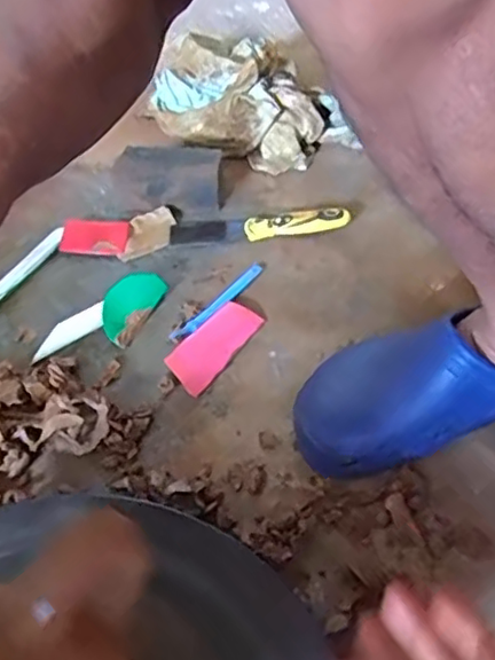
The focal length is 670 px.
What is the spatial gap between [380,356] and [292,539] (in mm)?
168

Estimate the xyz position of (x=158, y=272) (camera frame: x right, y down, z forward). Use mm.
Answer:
(-93, -60, 701)

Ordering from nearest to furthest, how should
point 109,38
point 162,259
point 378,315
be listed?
1. point 109,38
2. point 378,315
3. point 162,259

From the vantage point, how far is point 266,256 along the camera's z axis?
2.340 ft

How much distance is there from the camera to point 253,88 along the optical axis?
80.1cm

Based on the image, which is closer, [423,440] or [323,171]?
[423,440]

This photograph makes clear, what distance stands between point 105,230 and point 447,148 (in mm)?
514

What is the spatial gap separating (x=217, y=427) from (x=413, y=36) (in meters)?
0.40

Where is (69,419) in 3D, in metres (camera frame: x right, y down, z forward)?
(-0.147, 0.074, 0.547)

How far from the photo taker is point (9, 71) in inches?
10.43

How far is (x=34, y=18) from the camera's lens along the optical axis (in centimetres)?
29.6

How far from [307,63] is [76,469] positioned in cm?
67.2

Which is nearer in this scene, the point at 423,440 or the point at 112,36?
the point at 112,36

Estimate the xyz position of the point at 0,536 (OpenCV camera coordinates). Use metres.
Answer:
(-0.157, 0.132, 0.418)

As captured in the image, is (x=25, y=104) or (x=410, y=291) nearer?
(x=25, y=104)

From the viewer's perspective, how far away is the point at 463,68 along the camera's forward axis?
25.0 centimetres

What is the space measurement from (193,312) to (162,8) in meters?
0.34

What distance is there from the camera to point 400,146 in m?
0.30

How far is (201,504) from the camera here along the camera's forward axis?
0.52 metres

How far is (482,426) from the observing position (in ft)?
1.78

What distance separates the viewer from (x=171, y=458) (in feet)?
1.82

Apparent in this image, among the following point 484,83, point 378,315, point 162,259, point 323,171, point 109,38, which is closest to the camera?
point 484,83

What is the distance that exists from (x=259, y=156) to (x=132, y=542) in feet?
2.03
